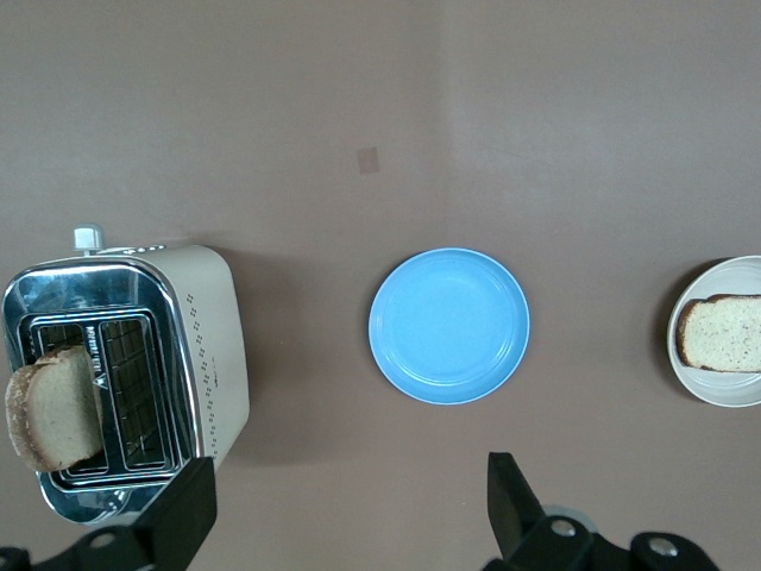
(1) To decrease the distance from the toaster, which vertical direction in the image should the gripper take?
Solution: up
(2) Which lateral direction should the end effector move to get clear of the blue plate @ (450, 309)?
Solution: left
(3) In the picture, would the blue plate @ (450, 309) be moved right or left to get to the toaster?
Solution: left
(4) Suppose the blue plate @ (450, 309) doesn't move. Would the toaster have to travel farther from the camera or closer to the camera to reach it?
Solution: farther
